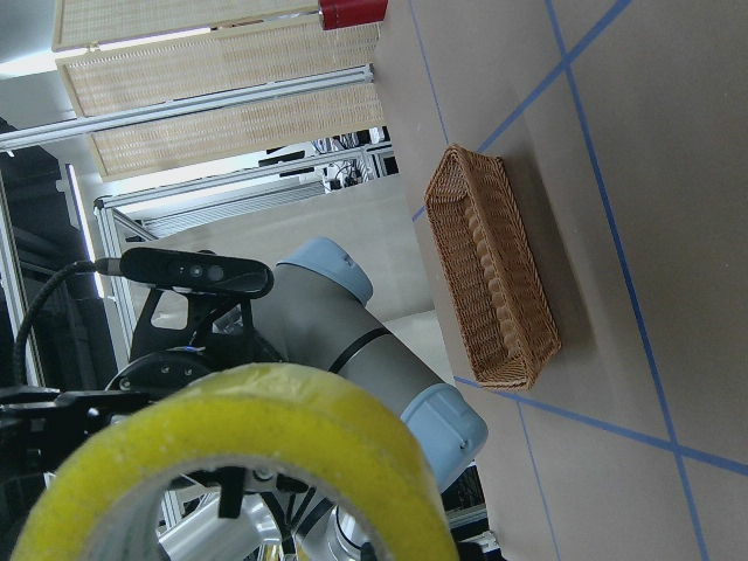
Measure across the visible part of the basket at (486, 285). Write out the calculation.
Actual size ~ 32.8 cm
Edges: (449, 147), (527, 388)
Size in pixels = sqrt((527 - 449)**2 + (388 - 147)**2) = 253 px
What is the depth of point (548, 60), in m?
0.56
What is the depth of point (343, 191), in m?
1.84
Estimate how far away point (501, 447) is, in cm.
103.7
